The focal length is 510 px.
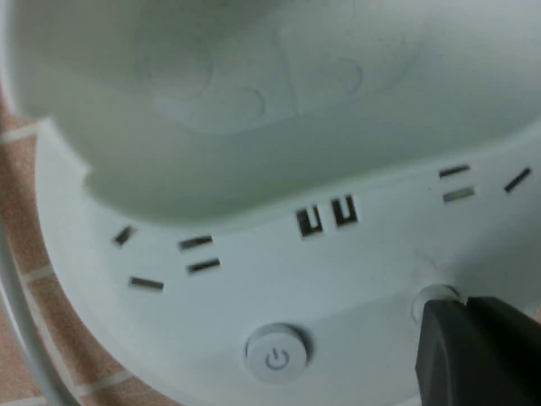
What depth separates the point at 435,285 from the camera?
13.2 centimetres

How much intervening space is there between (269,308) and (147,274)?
3.1 centimetres

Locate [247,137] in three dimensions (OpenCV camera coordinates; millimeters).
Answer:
(-5, -14, 111)

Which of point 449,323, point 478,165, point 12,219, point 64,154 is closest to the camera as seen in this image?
point 64,154

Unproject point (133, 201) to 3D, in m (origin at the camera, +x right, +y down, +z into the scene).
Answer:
(-0.017, 0.000, 0.063)

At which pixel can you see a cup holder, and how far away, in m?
[275, 113], 0.117 m

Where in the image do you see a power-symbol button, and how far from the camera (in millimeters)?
(276, 354), 130 millimeters

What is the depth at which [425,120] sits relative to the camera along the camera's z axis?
3.30 inches

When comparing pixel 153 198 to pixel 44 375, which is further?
pixel 44 375

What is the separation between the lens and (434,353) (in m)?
0.11

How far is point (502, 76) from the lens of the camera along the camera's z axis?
0.07m

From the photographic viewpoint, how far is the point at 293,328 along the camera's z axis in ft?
0.43

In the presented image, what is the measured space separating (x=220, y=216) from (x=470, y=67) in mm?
52

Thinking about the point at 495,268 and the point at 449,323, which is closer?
the point at 449,323

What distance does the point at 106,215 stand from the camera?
120 millimetres

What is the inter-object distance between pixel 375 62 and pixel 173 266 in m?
0.07

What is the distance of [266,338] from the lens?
12.9 centimetres

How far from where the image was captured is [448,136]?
0.07 m

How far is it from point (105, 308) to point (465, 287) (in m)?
0.09
